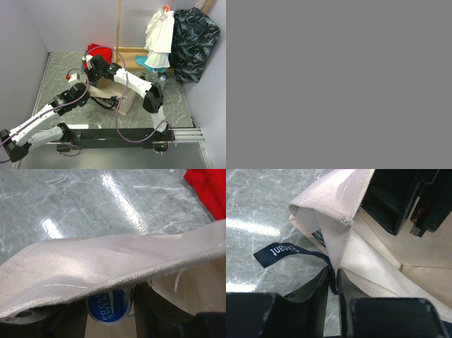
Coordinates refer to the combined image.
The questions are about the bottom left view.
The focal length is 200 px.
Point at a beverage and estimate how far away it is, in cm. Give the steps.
Position in the image: (108, 308)
Endpoints: (89, 313), (132, 301)
Size in pixels = √((132 − 89)² + (313 − 301)²) = 45 px
Actual size ≈ 2.8 cm
Depth = focal length × actual size ÷ size in pixels = 200 × 2.8 ÷ 45 = 12.4 cm
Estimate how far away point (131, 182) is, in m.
0.326
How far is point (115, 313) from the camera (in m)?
0.124
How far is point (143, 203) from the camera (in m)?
0.325
